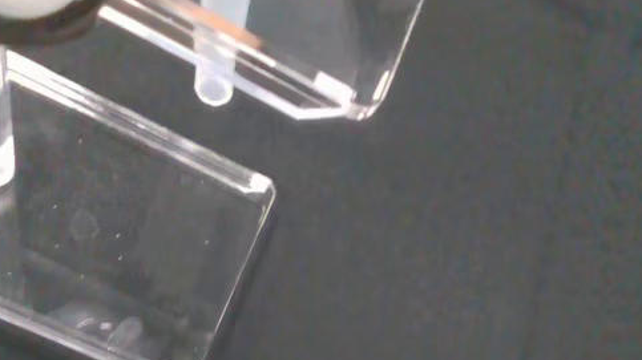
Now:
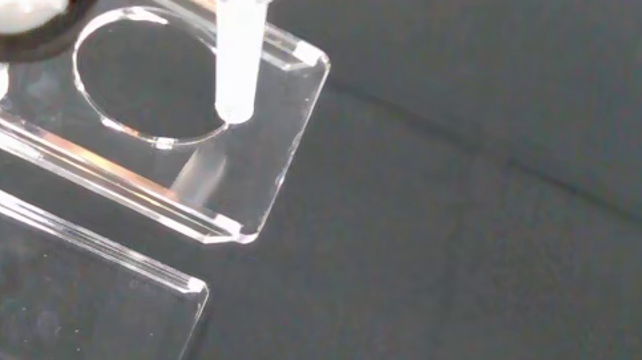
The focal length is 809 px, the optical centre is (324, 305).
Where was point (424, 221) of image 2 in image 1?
[532, 110]
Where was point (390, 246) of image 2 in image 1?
[490, 141]
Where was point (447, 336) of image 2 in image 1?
[555, 253]
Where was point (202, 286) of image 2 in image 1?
[267, 185]
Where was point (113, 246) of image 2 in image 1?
[162, 132]
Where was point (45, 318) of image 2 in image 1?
[80, 218]
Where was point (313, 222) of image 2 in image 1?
[399, 109]
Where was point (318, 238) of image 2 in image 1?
[405, 129]
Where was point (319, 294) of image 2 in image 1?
[405, 198]
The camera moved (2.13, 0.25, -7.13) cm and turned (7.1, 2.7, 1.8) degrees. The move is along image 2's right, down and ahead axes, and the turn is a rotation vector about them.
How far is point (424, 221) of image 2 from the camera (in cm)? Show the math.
Same point in image 1: (532, 110)
Lens distortion: small
With the camera's turn undone = (532, 110) rotated by (-7.1, -2.7, -1.8) degrees = (483, 209)
Parallax in x = 483 - 424 = 59 px
Pixels from centre = 483 - 324 = 159 px
Depth = (focal length · move right - pixels from centre · move ahead) / parallax = (809 · 2.13 - 159 · (-7.13)) / 59 = (1723.17 - (-1133.67)) / 59 = 2856.84 / 59 = 48.4 cm
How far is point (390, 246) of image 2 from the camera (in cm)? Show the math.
Same point in image 1: (490, 141)
Lens distortion: small
With the camera's turn undone = (490, 141) rotated by (-7.1, -2.7, -1.8) degrees = (445, 240)
Parallax in x = 445 - 390 = 55 px
Pixels from centre = 445 - 324 = 121 px
Depth = (focal length · move right - pixels from centre · move ahead) / parallax = (809 · 2.13 - 121 · (-7.13)) / 55 = (1723.17 - (-862.73)) / 55 = 2585.9 / 55 = 47.0 cm
